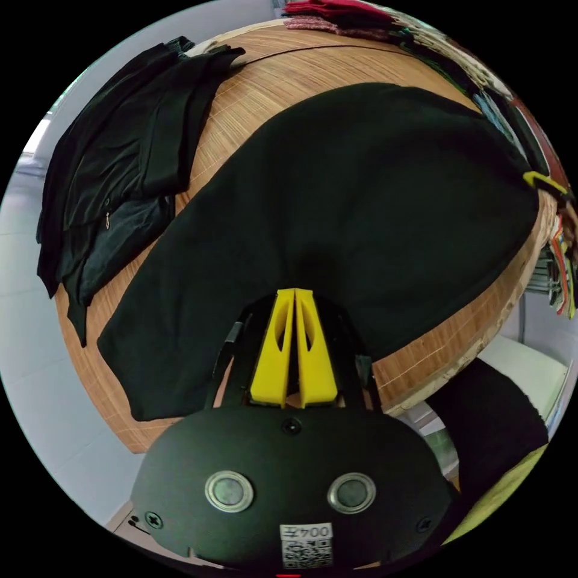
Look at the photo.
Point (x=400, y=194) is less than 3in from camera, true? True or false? False
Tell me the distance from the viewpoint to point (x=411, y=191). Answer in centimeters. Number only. 15.3
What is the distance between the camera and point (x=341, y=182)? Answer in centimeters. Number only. 16.0
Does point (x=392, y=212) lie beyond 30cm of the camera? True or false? False
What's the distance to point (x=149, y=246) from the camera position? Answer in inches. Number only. 9.4
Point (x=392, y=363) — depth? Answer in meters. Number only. 0.211
